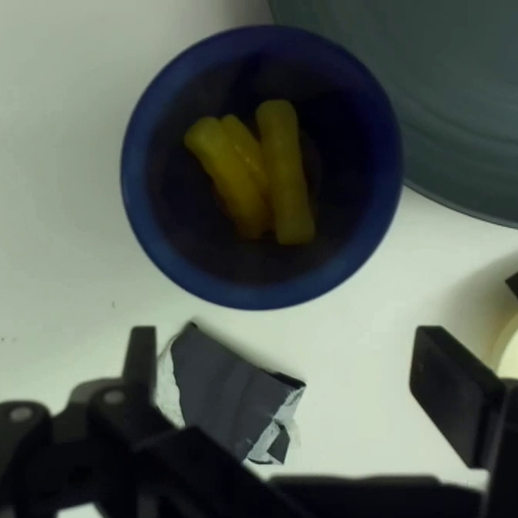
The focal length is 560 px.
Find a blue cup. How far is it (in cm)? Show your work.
Position in the image: (250, 66)
Edge pixels: (121, 167), (401, 167)
Size in the image = 401 − 121 = 280 px
Physical size ≈ 8.1 cm
Depth = focal length × physical size / size in the image = 560 × 8.1 / 280 = 16.2 cm
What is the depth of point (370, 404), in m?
0.269
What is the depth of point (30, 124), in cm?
25.9
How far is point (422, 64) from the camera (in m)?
0.230
